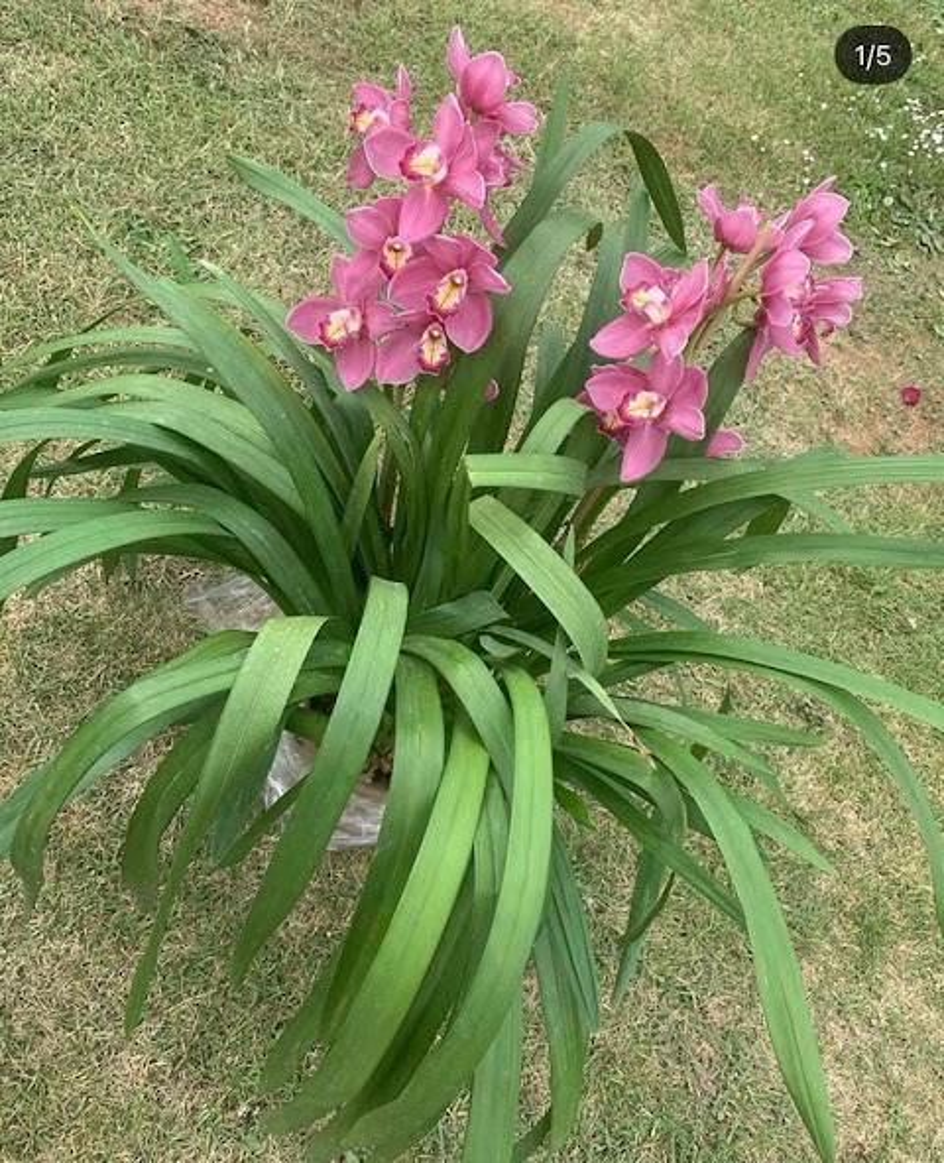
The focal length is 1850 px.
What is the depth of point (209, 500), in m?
1.272
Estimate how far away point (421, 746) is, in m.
1.172
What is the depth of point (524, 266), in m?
1.230
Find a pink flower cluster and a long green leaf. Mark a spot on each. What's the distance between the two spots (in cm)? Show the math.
Pink flower cluster: pixel (406, 229), depth ≈ 113.5 cm
Long green leaf: pixel (500, 937), depth ≈ 109.1 cm
Difference in the image plane ≈ 43.0 cm
Depth difference = 113.5 - 109.1 = 4.4 cm
Total distance = √(difference in the image plane² + depth difference²) = √(43.0² + 4.4²) = 43.2 cm
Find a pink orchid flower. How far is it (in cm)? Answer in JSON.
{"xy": [429, 170], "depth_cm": 112.9}
